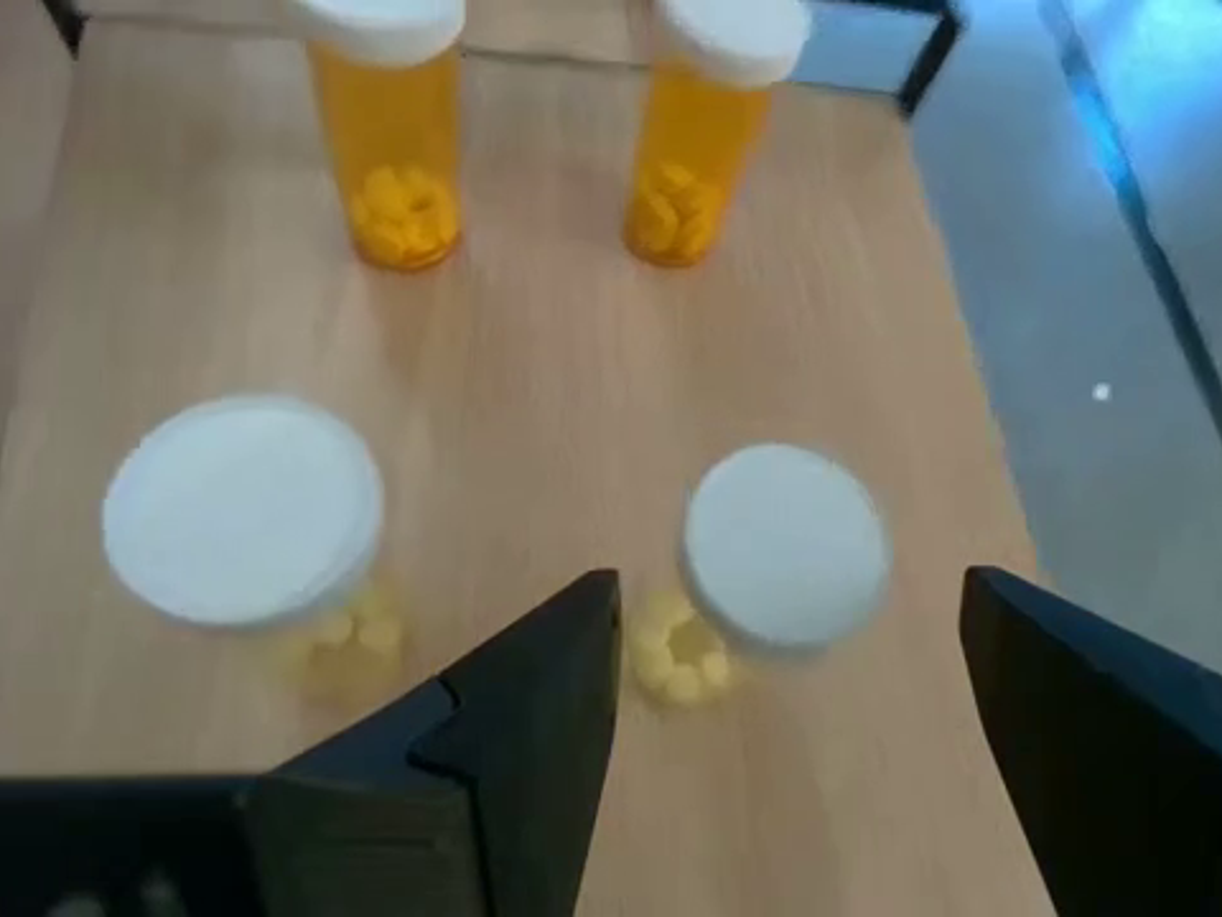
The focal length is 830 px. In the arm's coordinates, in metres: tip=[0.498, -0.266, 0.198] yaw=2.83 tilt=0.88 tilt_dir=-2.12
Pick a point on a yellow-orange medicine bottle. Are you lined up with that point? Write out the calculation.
Yellow-orange medicine bottle: at (729, 39)
Going straight down, the gripper lands at: (807, 600)
Error right in the picture ≈ -0.015 m
Error up in the picture ≈ 0.091 m
Picture right, in the arm's axes = (cos(yaw), sin(yaw)) = (cos(2.83), sin(2.83)) = (-0.952, 0.307)
Picture up, in the arm's axes = (-sin(yaw), cos(yaw)) = (-0.307, -0.952)
Move = error right × picture right + error up × picture up = -0.015 × (-0.952, 0.307) + 0.091 × (-0.307, -0.952) = (-0.014, -0.091) m
Target = tip + move = (0.498, -0.266) + (-0.014, -0.091) = (0.484, -0.357) m
Distance to move = √((-0.014)² + (-0.091)²) = 0.092 m
Lined up (within 0.02 m)? 0.092 ≥ 0.02, so no
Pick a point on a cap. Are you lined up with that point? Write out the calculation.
Cap: at (243, 497)
Going straight down, the gripper lands at: (807, 600)
Error right in the picture ≈ -0.066 m
Error up in the picture ≈ 0.002 m
Picture right, in the arm's axes = (cos(yaw), sin(yaw)) = (cos(2.83), sin(2.83)) = (-0.952, 0.307)
Picture up, in the arm's axes = (-sin(yaw), cos(yaw)) = (-0.307, -0.952)
Move = error right × picture right + error up × picture up = -0.066 × (-0.952, 0.307) + 0.002 × (-0.307, -0.952) = (0.062, -0.022) m
Target = tip + move = (0.498, -0.266) + (0.062, -0.022) = (0.560, -0.288) m
Distance to move = √(0.062² + (-0.022)²) = 0.066 m
Lined up (within 0.02 m)? 0.066 ≥ 0.02, so no
